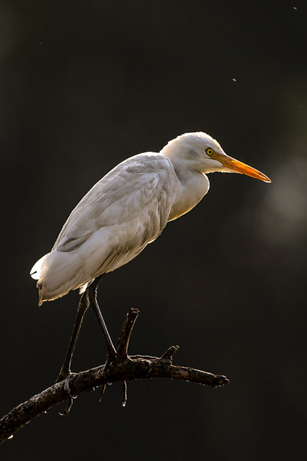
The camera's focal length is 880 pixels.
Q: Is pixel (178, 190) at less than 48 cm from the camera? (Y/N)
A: N
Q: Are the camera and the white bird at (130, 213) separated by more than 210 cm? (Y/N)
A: N
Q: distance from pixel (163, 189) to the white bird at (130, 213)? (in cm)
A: It's about 6.3 cm.
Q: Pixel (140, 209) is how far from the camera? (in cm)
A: Around 103.0 cm.
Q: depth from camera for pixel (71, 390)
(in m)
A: About 0.931 m.
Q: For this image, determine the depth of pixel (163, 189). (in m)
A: 1.060 m.
